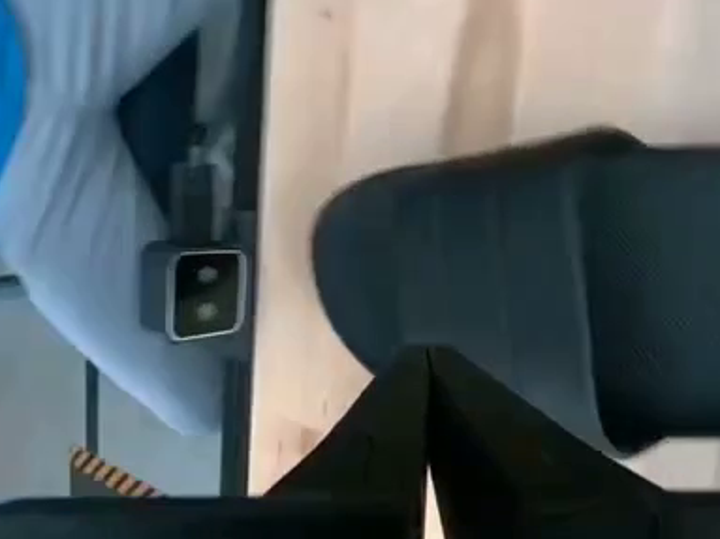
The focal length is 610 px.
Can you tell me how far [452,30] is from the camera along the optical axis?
0.768ft

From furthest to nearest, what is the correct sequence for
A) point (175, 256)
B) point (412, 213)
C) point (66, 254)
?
point (66, 254)
point (175, 256)
point (412, 213)

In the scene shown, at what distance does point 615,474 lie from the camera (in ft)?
0.202

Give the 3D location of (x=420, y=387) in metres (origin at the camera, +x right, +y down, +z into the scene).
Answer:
(0.008, 0.016, 0.085)

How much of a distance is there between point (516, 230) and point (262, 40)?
0.610ft

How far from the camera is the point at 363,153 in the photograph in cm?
26.4

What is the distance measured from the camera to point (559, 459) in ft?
0.212

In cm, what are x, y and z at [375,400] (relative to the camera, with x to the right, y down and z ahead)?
(0.2, 1.7, 8.1)

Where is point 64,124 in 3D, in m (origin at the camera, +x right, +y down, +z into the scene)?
(-0.288, -0.142, 0.598)

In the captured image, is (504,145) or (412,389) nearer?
(412,389)

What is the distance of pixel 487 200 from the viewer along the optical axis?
0.185 m

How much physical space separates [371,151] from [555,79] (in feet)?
0.269

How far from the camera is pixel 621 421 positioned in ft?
0.612

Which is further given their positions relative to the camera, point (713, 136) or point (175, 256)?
point (175, 256)

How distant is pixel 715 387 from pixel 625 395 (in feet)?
0.083

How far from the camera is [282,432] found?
0.314 m

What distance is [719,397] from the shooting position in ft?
0.585

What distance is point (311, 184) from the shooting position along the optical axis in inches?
11.19

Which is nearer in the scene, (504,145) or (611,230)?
(611,230)

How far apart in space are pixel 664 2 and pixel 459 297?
115 mm

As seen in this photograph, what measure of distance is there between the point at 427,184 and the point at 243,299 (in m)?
0.143

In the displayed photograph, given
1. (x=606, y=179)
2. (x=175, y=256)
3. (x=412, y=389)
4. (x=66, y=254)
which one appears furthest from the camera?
(x=66, y=254)

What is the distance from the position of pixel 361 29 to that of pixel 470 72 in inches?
2.19
